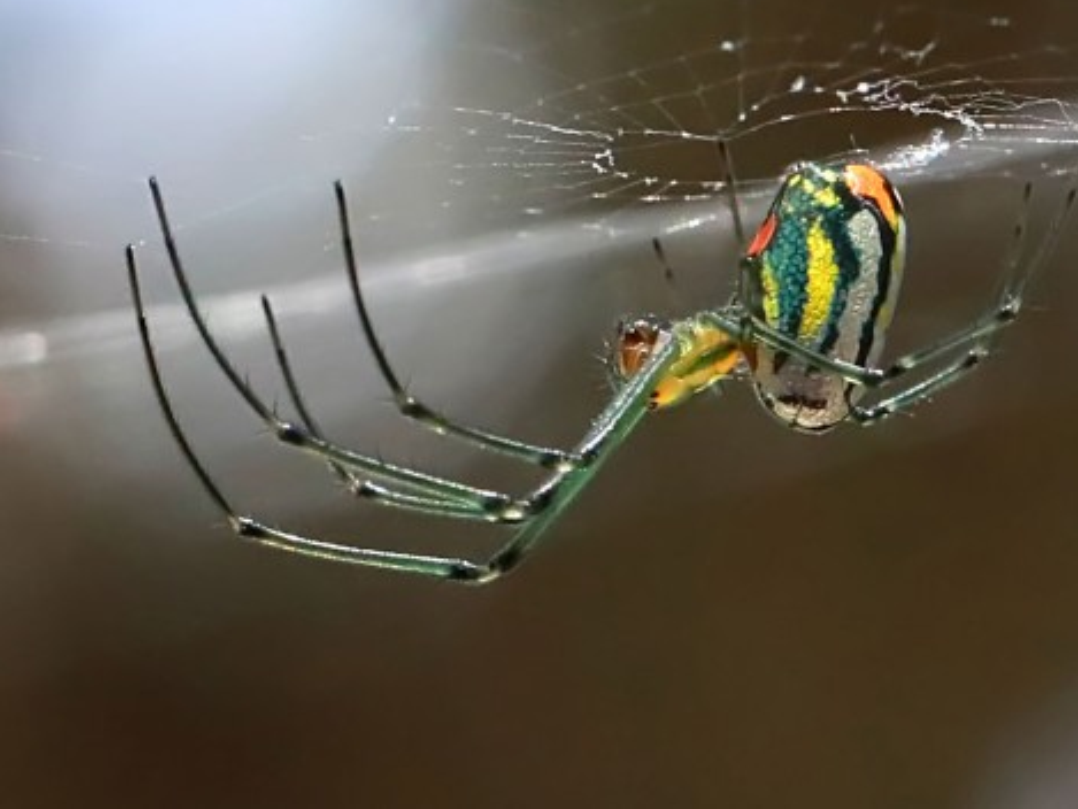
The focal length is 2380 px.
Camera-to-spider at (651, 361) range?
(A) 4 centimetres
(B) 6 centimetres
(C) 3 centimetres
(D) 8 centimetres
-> (B)
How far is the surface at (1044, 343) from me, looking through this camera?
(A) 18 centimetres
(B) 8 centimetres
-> (B)
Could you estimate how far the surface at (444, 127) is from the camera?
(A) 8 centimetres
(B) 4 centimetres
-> (A)
